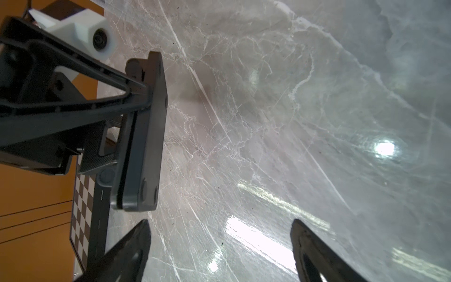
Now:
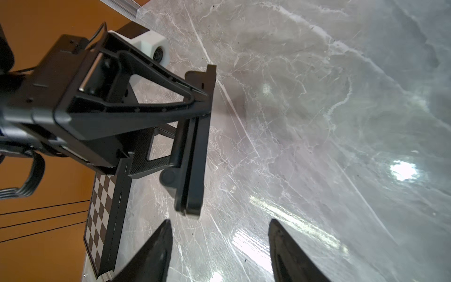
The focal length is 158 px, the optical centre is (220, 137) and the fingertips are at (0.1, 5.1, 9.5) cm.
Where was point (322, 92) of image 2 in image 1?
[287, 71]
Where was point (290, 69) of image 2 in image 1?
[256, 49]
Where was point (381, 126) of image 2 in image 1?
[340, 102]
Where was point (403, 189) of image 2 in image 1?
[360, 162]
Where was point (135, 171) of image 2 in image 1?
[86, 168]
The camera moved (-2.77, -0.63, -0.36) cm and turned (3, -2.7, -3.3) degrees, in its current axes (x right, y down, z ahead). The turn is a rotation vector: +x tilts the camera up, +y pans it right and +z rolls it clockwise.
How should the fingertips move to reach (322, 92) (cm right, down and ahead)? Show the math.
In image 1: (287, 71)
Lens distortion: small
Without the rotation = (287, 71) rotated by (-3, 2.7, 3.3) degrees = (298, 83)
Shift in x = 298 - 322 = -24 px
Pixels from centre = 298 - 220 = 78 px
Depth = (focal length * move right - pixels from centre * move ahead) / shift = (158 * (-2.77) - 78 * (-0.36)) / (-24) = (-437.66 - (-28.08)) / (-24) = -409.58 / (-24) = 17.1 cm
Right of the camera ≈ 11.1 cm
Down from the camera ≈ -4.5 cm
From the fingertips = (right, down, depth) - fingertips = (11.1, -4.5, 17.1) - (0.1, 5.1, 9.5) = (11.0, -9.6, 7.6) cm
Between the fingers? no
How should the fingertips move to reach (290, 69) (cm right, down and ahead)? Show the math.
In image 1: (256, 49)
Lens distortion: small
Without the rotation = (256, 49) rotated by (-3, 2.7, 3.3) degrees = (268, 61)
Shift in x = 268 - 290 = -22 px
Pixels from centre = 268 - 220 = 48 px
Depth = (focal length * move right - pixels from centre * move ahead) / shift = (158 * (-2.77) - 48 * (-0.36)) / (-22) = (-437.66 - (-17.28)) / (-22) = -420.38 / (-22) = 19.1 cm
Right of the camera ≈ 8.4 cm
Down from the camera ≈ -7.7 cm
From the fingertips = (right, down, depth) - fingertips = (8.4, -7.7, 19.1) - (0.1, 5.1, 9.5) = (8.3, -12.8, 9.6) cm
Between the fingers? no
